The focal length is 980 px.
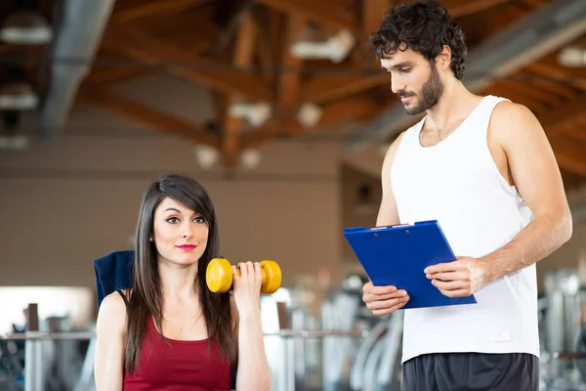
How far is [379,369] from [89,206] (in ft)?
36.0

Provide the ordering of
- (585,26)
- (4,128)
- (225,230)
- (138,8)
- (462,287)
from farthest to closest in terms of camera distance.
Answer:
(225,230), (4,128), (138,8), (585,26), (462,287)

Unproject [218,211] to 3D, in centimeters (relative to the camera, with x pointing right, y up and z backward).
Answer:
(-134, -29, -1748)

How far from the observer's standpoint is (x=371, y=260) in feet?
5.92

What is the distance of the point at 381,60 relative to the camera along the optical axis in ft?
6.27

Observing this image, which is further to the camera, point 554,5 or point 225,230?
point 225,230

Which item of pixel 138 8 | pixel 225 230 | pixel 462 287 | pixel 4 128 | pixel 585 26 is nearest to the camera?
pixel 462 287

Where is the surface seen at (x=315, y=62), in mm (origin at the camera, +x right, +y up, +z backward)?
(315, 1831, -13398)

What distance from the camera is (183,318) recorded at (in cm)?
214

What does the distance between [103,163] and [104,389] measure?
15343 millimetres

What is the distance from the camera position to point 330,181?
17953 mm

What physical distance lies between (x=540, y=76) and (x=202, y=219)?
10120 millimetres

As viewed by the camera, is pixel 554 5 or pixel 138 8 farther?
pixel 138 8

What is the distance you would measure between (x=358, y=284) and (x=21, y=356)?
593 centimetres

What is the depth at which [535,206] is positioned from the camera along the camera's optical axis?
1.80 m

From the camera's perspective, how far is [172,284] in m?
2.18

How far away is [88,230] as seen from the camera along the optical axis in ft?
55.7

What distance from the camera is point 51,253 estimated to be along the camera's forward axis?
16938 millimetres

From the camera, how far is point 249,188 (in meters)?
17.8

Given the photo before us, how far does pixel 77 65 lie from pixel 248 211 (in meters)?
8.18

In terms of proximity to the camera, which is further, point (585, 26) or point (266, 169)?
point (266, 169)

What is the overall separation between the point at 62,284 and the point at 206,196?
15.2 meters

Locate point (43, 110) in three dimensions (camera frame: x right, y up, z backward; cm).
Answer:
(-365, 123, -1426)
